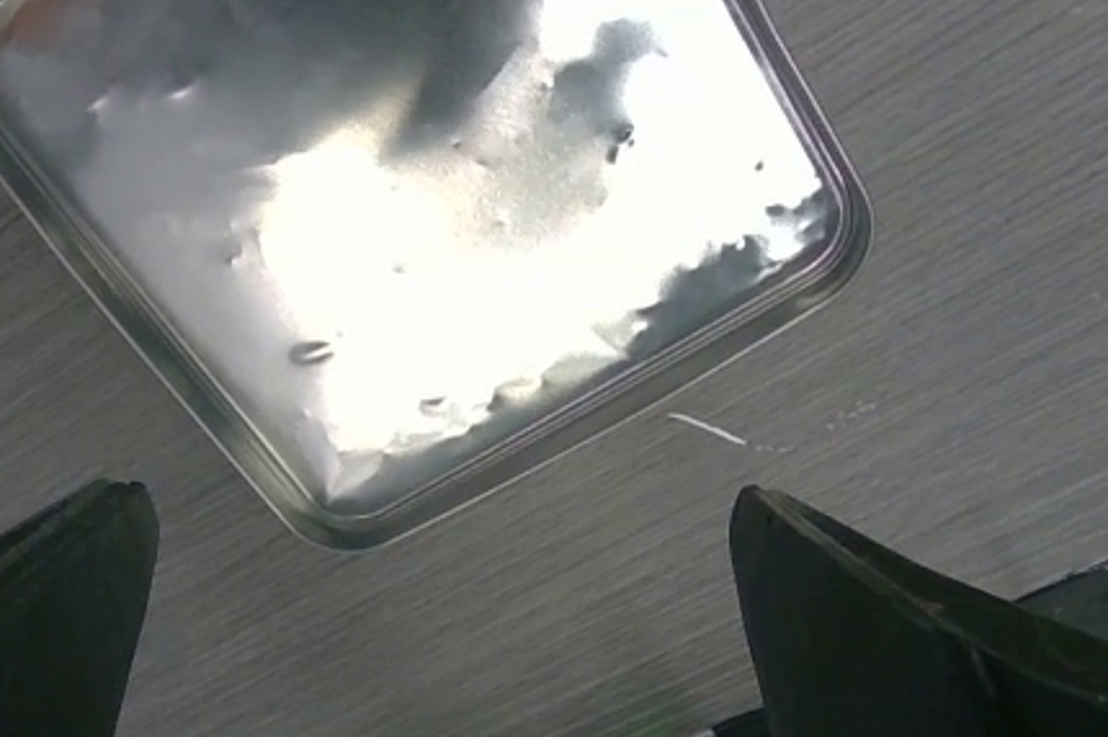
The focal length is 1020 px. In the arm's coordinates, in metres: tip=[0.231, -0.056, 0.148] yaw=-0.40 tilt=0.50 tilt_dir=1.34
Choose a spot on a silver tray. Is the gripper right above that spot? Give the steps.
Silver tray: at (390, 86)
Where the gripper would land: (489, 255)
Offset right in the picture ≈ -0.026 m
Offset up in the picture ≈ 0.044 m
Picture right, in the arm's axes = (cos(yaw), sin(yaw)) = (cos(-0.40), sin(-0.40)) = (0.921, -0.389)
Picture up, in the arm's axes = (-sin(yaw), cos(yaw)) = (0.389, 0.921)
Move = offset right × picture right + offset up × picture up = -0.026 × (0.921, -0.389) + 0.044 × (0.389, 0.921) = (-0.007, 0.051) m
New position = tip + move = (0.231, -0.056) + (-0.007, 0.051) = (0.224, -0.005) m
Length of the move = √((-0.007)² + 0.051²) = 0.051 m
Lined up (within 0.02 m)? 0.051 ≥ 0.02, so no
